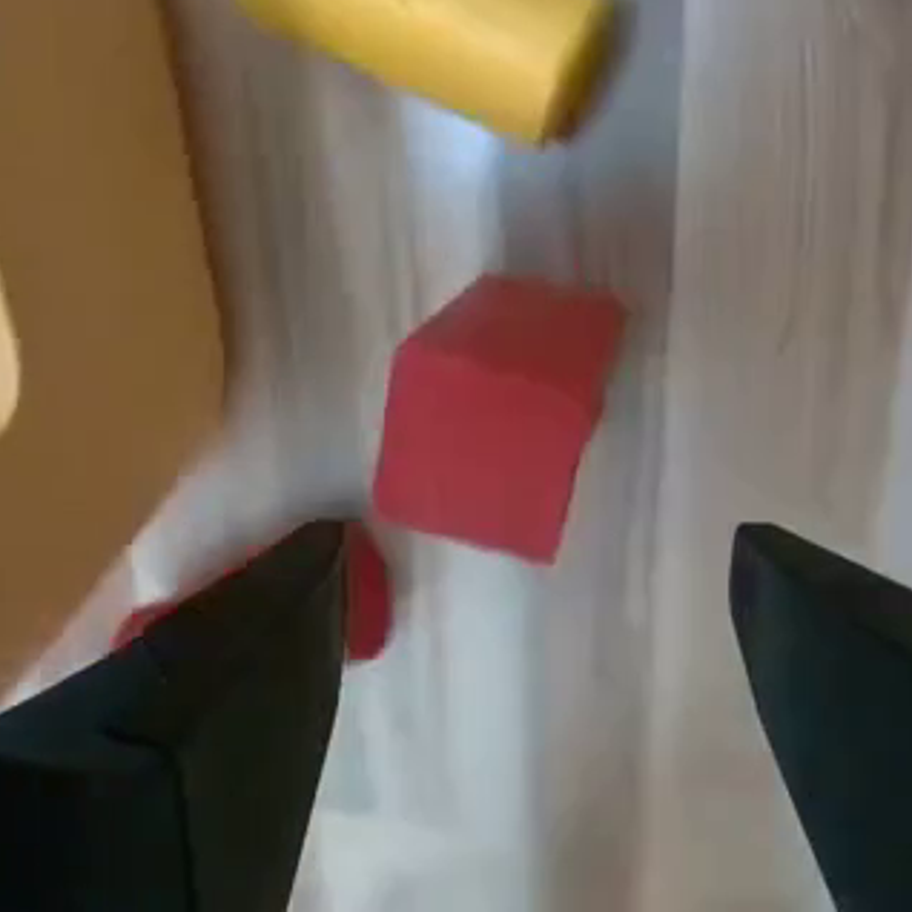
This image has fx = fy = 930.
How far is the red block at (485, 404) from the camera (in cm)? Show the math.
Actual span ~ 3.1 cm
Edge pixels: (390, 377), (591, 434)
Apparent span = sqrt((591 - 390)**2 + (434 - 377)**2) = 209 px
Depth = focal length * actual span / apparent span = 930 * 3.1 / 209 = 13.8 cm
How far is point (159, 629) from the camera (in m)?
0.076
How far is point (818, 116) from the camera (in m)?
0.170
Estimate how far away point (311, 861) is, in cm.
26.9
